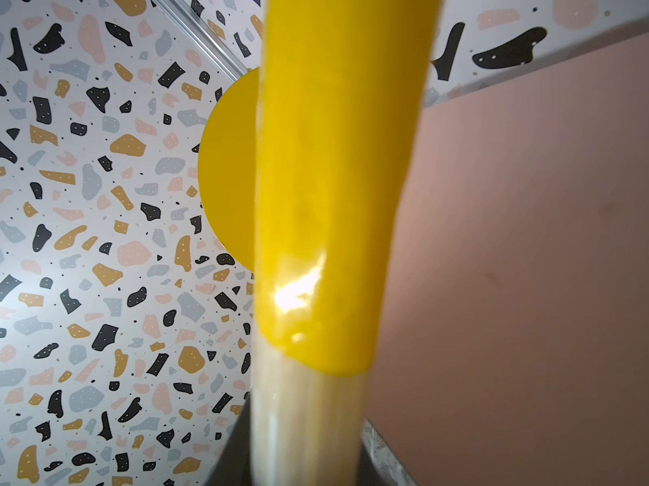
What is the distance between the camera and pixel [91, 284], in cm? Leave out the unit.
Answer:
51.1
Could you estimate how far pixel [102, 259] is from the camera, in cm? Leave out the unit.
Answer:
51.4
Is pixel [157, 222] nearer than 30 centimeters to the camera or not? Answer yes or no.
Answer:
no
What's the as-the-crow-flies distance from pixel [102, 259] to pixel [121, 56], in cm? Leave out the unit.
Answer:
37.7
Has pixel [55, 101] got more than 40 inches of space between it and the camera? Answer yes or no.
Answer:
no
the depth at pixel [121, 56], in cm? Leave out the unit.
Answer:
47.7
